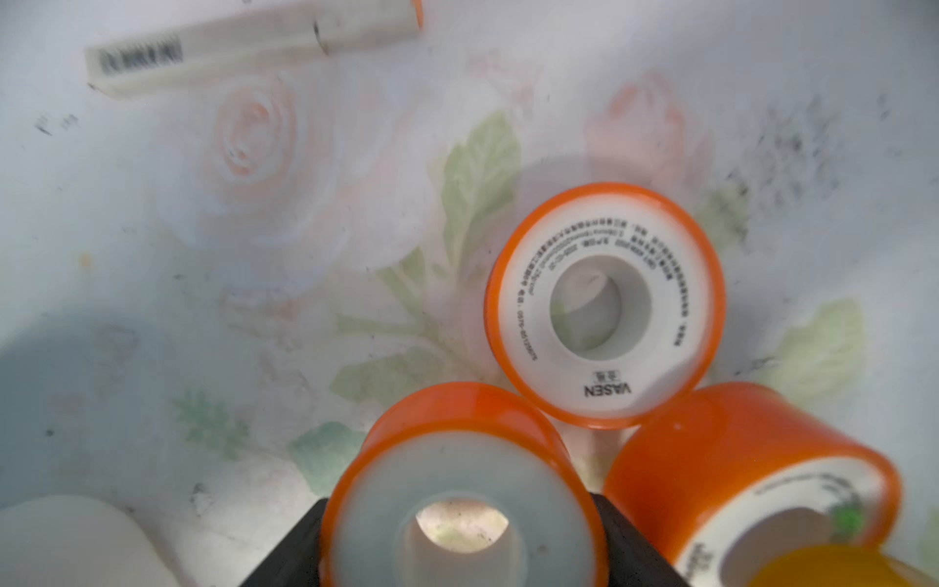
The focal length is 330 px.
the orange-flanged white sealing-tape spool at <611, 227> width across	7cm
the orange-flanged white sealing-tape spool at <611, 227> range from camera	10cm
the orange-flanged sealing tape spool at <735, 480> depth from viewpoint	8cm
